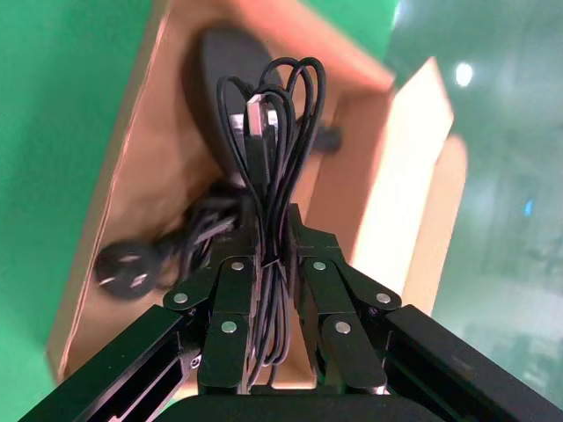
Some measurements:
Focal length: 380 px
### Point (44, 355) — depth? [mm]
203 mm.

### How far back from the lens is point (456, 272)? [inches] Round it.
20 in.

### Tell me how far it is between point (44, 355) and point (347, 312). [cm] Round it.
19 cm.

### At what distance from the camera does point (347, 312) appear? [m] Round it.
0.09 m.

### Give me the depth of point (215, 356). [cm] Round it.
8 cm.

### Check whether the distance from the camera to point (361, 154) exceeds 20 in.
Nope.

